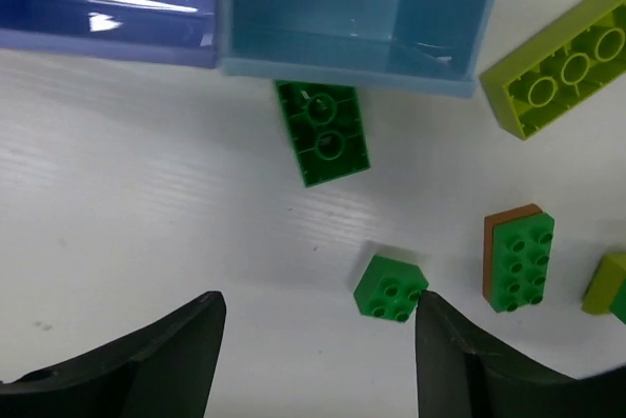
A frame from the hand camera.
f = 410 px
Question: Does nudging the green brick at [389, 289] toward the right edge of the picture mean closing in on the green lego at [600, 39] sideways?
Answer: Yes.

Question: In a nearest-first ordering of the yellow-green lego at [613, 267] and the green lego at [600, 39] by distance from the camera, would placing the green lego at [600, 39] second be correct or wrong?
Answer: Wrong.

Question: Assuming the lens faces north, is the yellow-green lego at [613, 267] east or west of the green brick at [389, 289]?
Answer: East.

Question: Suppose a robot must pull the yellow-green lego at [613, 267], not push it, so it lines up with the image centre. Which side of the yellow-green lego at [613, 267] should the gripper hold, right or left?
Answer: Left.

